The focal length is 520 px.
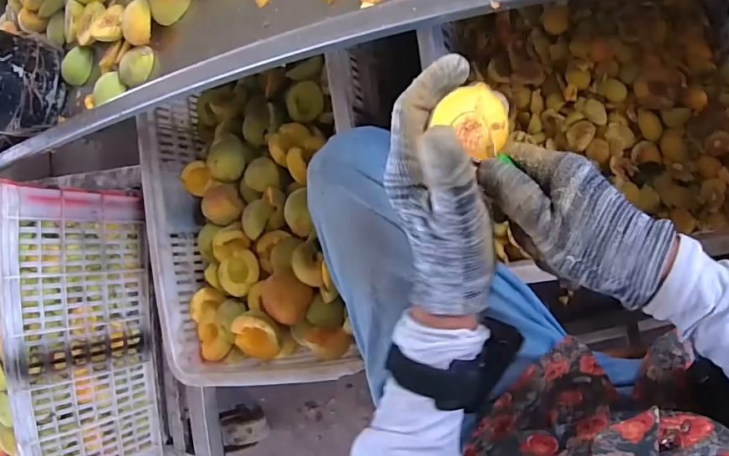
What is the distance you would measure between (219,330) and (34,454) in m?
0.365

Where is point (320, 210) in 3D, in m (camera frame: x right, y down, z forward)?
(-0.040, -0.016, 0.462)

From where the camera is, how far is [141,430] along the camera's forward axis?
807 mm

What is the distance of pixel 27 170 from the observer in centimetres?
129.6

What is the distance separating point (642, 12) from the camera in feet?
1.609

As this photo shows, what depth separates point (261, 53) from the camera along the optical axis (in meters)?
0.394

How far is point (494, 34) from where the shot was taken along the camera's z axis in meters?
0.565

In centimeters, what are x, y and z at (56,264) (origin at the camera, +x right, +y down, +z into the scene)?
(-47.0, 6.0, 68.0)

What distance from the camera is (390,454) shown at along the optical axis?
0.305 meters

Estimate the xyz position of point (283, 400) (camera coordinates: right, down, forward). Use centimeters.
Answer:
(-15.6, 32.5, 92.9)

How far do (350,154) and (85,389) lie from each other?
1.967ft

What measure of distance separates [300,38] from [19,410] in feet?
2.102

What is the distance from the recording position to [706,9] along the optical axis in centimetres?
46.5

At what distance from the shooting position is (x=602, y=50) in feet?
1.642

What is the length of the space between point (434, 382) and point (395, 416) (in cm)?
3.6

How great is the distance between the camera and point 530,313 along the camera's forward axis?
422 millimetres
